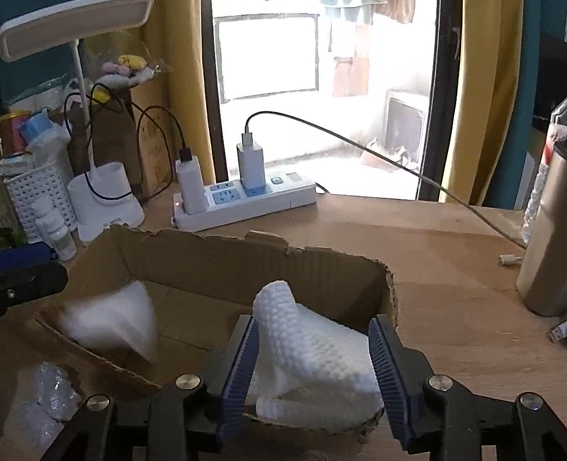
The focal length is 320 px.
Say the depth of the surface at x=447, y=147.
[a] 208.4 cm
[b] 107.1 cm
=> b
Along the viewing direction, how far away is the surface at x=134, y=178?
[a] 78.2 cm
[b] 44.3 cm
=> b
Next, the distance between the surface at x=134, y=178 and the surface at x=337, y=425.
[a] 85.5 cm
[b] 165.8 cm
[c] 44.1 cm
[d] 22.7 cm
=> c
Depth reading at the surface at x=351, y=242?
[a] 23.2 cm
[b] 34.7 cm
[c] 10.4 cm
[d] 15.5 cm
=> b
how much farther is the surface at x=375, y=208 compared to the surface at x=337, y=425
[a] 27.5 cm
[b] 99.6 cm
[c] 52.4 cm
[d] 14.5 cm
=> a
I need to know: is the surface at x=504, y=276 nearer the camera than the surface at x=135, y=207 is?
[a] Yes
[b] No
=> a
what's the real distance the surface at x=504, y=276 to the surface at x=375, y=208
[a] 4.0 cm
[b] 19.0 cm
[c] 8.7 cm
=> b
